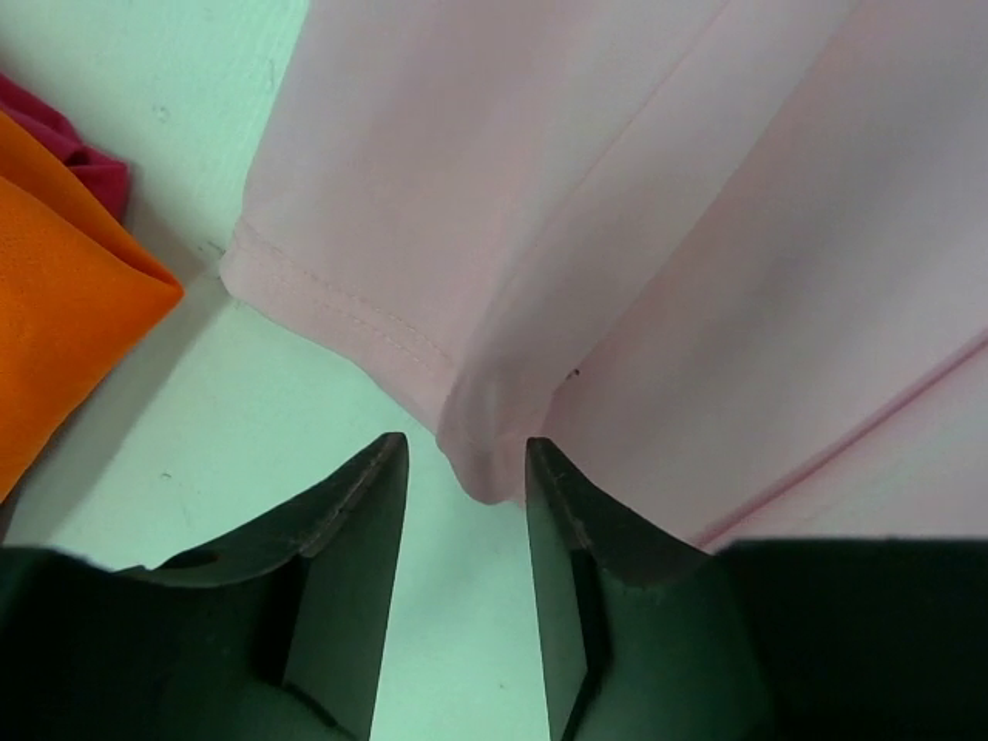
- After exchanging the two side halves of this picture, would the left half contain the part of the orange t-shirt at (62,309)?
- no
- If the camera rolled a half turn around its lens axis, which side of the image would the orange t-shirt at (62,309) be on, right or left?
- right
